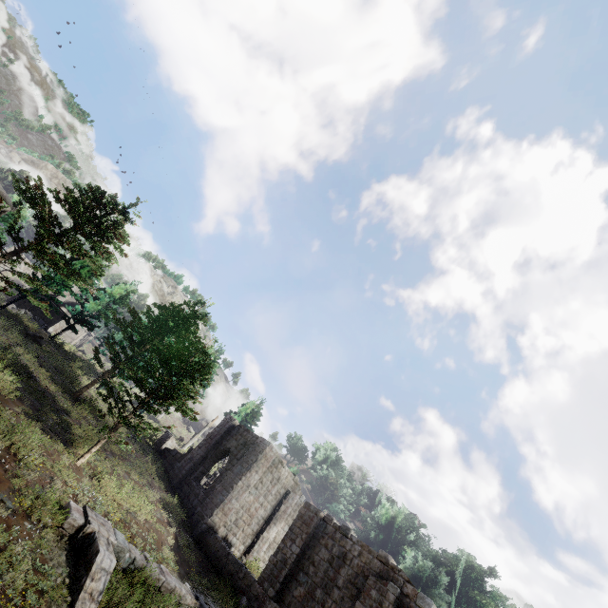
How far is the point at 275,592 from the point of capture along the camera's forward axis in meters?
14.7

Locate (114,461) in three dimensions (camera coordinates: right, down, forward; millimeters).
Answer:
(-10530, 8736, 16891)

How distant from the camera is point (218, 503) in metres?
19.4

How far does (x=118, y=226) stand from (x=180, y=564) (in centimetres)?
1925

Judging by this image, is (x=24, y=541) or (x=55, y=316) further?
(x=55, y=316)

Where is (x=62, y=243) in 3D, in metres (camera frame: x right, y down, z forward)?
(-12.89, -3.22, 16.20)

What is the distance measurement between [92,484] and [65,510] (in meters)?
4.53

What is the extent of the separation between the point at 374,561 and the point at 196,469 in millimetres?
14155

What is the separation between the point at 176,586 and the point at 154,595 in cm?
167

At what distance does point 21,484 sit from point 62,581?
3.11 metres

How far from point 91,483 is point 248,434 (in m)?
11.9

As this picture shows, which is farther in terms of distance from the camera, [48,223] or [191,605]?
[48,223]

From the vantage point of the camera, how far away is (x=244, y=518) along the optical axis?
68.9 ft

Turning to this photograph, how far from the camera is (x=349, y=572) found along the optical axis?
14.2 meters

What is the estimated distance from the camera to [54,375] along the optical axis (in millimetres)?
21766

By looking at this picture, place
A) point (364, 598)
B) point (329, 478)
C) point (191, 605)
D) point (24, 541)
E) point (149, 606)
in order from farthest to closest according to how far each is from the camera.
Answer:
point (329, 478) → point (364, 598) → point (191, 605) → point (149, 606) → point (24, 541)

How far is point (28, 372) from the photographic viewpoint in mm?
17578

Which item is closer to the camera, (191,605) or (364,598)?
(191,605)

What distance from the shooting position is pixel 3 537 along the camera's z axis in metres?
7.53

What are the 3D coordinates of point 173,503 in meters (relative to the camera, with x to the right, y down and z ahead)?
(-7.86, 11.97, 18.28)

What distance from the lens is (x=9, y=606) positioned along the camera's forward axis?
6453mm

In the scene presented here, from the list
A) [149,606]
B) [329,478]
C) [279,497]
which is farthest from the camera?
[329,478]

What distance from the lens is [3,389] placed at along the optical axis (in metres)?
13.1
